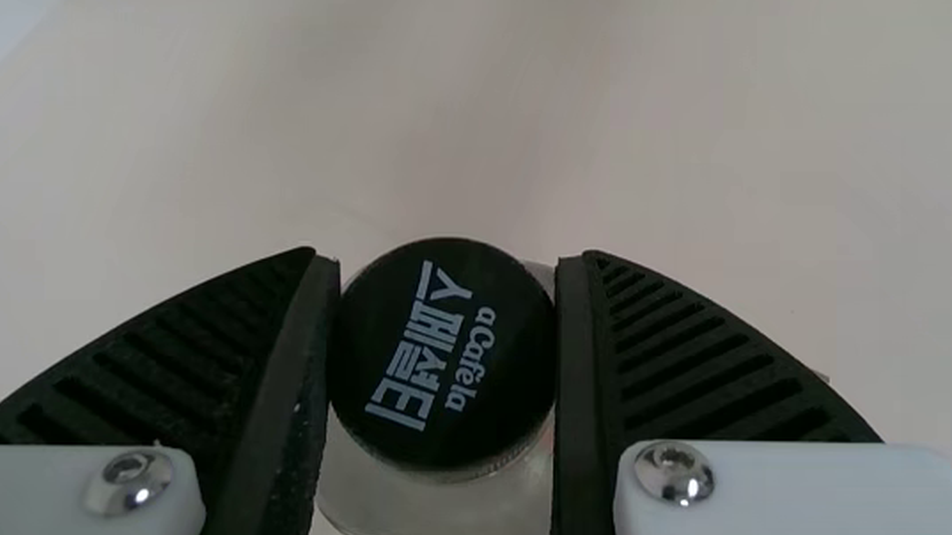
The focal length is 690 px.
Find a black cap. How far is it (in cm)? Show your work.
Location: (444, 346)
Endpoints: (441, 240), (441, 470)
Span in pixels = 470 - 240 = 230 px
True span ~ 3.7 cm
Depth = focal length * true span / span in pixels = 690 * 3.7 / 230 = 11.1 cm
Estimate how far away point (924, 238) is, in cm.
29.8
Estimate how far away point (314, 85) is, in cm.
34.9
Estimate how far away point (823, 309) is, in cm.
28.8
